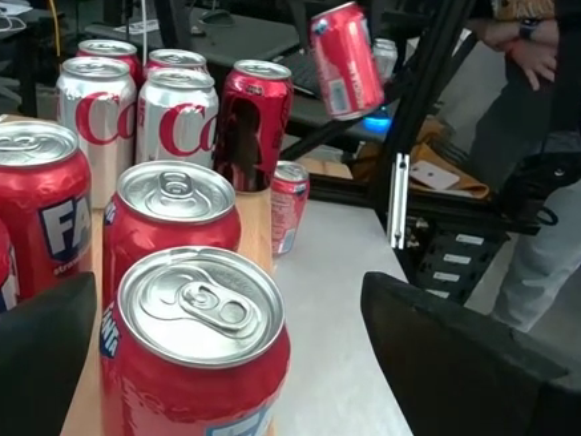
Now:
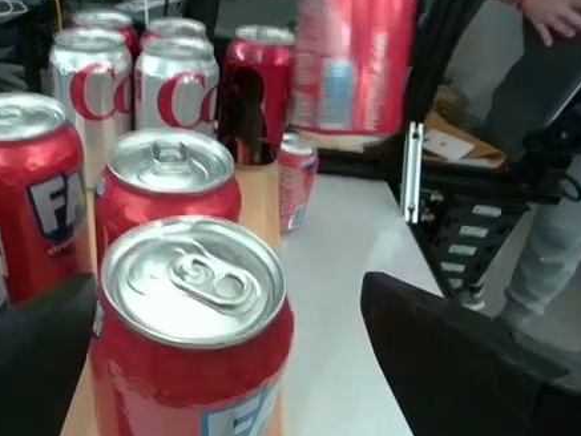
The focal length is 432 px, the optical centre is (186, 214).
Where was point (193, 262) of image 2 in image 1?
[200, 288]
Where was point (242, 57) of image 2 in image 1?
[240, 89]
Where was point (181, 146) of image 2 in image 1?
[186, 178]
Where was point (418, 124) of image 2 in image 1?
[404, 155]
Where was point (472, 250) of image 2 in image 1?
[456, 277]
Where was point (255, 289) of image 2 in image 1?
[257, 314]
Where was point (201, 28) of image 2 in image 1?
[201, 60]
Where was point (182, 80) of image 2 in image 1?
[184, 110]
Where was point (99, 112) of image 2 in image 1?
[102, 137]
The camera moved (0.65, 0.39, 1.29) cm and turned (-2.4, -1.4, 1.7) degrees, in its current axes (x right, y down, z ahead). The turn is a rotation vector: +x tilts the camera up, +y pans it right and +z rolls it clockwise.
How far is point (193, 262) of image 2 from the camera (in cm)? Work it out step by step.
In image 1: (200, 288)
Lens distortion: small
Without the rotation = (200, 288) rotated by (2.4, 1.4, -1.7) degrees = (212, 269)
Shift in x = 212 - 193 = 19 px
Pixels from centre = 212 - 186 = 26 px
Depth = (focal length * move right - pixels from centre * move ahead) / shift = (432 * 0.65 - 26 * 1.29) / 19 = (280.8 - 33.54) / 19 = 247.26 / 19 = 13.0 cm
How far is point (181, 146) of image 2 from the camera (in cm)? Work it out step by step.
In image 1: (186, 178)
Lens distortion: small
Without the rotation = (186, 178) rotated by (2.4, 1.4, -1.7) degrees = (195, 160)
Shift in x = 195 - 181 = 14 px
Pixels from centre = 195 - 186 = 9 px
Depth = (focal length * move right - pixels from centre * move ahead) / shift = (432 * 0.65 - 9 * 1.29) / 14 = (280.8 - 11.61) / 14 = 269.19 / 14 = 19.2 cm
